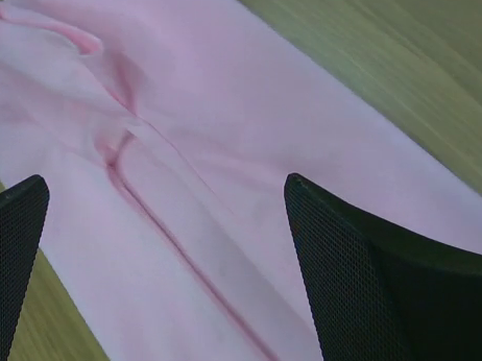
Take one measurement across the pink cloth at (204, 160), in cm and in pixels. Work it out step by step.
Actual size ≈ 24.6 cm
Endpoints: (83, 314), (294, 47)
Size in pixels = sqrt((294 - 83)^2 + (314 - 47)^2) = 340 px
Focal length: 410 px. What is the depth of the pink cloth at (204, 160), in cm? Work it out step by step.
Distance = focal length * actual size / size in pixels = 410 * 24.6 / 340 = 29.7 cm
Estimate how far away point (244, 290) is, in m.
0.255
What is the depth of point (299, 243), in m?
0.130
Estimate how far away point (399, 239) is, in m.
0.084
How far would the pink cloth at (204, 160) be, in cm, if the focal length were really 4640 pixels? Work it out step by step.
Distance = focal length * actual size / size in pixels = 4640 * 24.6 / 340 = 335.7 cm
